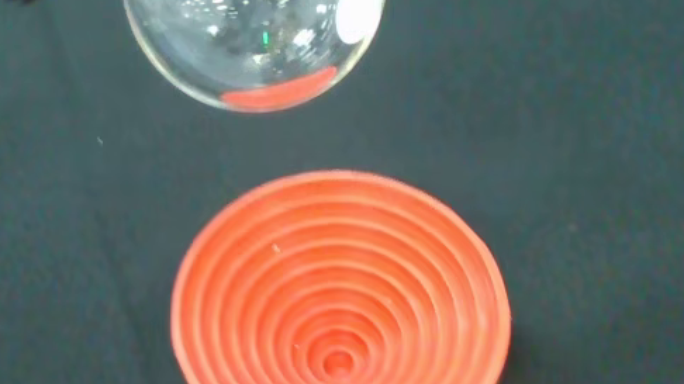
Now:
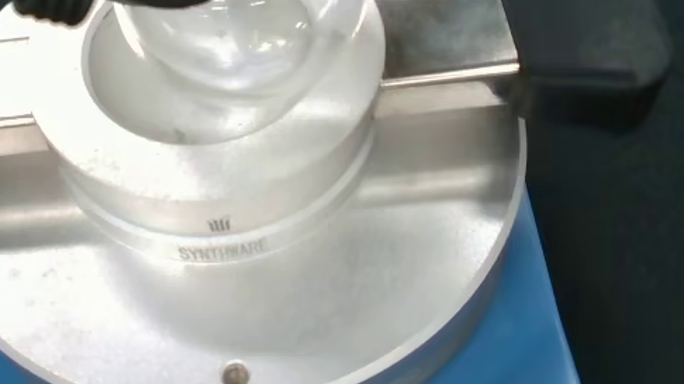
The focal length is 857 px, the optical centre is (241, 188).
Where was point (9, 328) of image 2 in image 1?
out of view
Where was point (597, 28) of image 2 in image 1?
out of view
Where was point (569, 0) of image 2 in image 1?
out of view
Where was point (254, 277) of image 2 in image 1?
out of view
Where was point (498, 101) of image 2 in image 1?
out of view
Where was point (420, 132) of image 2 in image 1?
out of view
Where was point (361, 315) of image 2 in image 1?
out of view
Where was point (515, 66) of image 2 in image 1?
out of view
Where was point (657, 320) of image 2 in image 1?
out of view
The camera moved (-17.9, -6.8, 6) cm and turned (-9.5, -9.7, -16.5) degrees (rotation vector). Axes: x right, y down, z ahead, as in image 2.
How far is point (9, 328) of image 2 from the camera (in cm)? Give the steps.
Same point in image 1: out of view, so can't triangulate
Estimated depth: about 18.7 cm
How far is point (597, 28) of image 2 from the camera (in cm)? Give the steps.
Same point in image 1: out of view, so can't triangulate
Estimated depth: about 18.2 cm
